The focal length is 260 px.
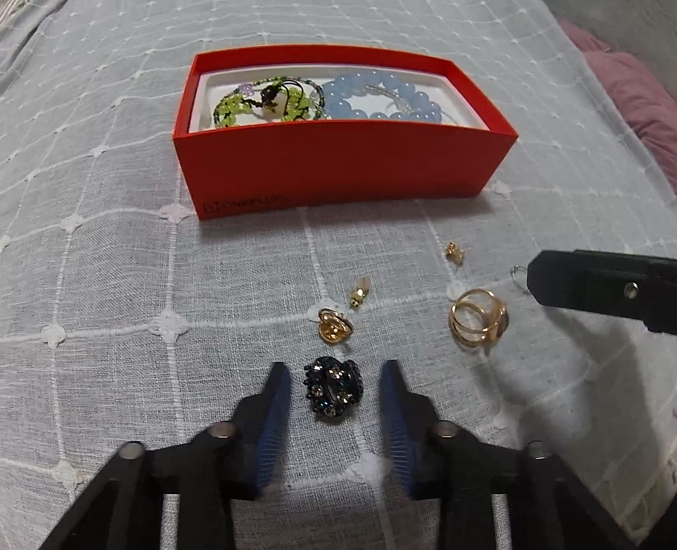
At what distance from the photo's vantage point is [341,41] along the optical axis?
29.6 centimetres

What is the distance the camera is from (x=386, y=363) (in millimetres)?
119

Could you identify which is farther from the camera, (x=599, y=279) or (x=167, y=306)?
(x=167, y=306)

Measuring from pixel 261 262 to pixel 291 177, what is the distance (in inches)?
1.74

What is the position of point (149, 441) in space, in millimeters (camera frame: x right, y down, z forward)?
(-78, 65, 99)

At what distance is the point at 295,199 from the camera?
160 millimetres

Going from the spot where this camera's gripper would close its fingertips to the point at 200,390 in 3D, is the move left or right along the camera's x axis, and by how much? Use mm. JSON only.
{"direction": "left", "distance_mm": 56}

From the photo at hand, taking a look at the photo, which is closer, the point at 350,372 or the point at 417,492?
the point at 417,492

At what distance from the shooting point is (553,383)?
133 millimetres

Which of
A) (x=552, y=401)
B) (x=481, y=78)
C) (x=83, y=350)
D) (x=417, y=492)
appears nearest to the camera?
(x=417, y=492)

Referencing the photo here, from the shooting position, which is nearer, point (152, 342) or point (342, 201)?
point (152, 342)

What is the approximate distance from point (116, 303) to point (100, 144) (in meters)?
0.147

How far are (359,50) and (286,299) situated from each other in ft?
0.552

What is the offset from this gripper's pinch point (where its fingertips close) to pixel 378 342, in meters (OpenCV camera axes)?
(0.018, -0.009, 0.005)

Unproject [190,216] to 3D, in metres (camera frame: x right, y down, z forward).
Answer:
(-0.081, -0.036, 0.153)

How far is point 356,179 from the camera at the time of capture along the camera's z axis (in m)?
0.157

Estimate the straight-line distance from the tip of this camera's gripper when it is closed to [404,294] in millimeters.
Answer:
47

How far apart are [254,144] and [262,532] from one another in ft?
0.521

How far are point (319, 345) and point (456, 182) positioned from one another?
127mm

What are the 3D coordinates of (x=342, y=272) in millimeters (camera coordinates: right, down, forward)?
(2, -5, 150)

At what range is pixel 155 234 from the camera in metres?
0.143

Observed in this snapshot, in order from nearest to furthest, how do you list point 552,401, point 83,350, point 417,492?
point 417,492 < point 83,350 < point 552,401

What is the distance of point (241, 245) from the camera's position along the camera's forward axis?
14.9 centimetres

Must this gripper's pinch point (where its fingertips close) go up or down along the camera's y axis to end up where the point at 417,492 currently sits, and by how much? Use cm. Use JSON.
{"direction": "down", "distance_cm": 1.8}

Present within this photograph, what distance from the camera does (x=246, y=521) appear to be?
0.090m

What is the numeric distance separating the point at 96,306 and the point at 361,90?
0.190 metres

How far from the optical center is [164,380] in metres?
0.111
